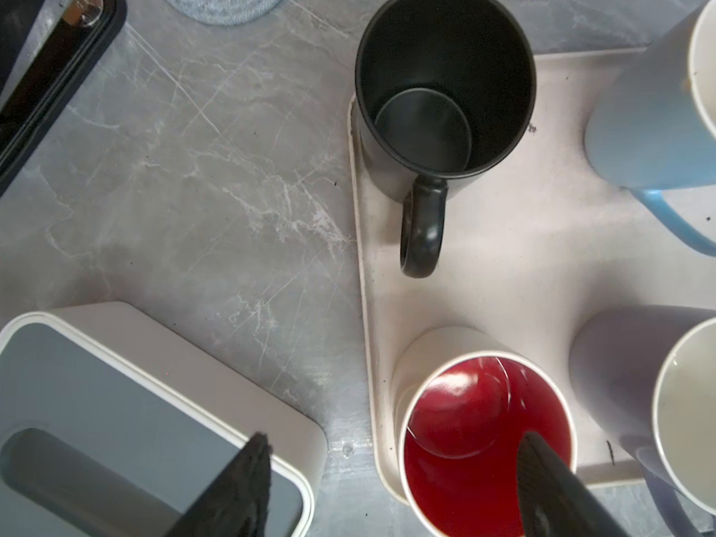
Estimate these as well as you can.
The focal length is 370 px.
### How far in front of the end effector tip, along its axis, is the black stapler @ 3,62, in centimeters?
17.5 cm.

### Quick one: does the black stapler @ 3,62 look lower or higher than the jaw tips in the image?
Higher.

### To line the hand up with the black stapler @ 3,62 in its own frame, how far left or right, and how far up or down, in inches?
Left by 8.7 in / up by 3.1 in.

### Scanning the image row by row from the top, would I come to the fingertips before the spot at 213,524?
Yes.

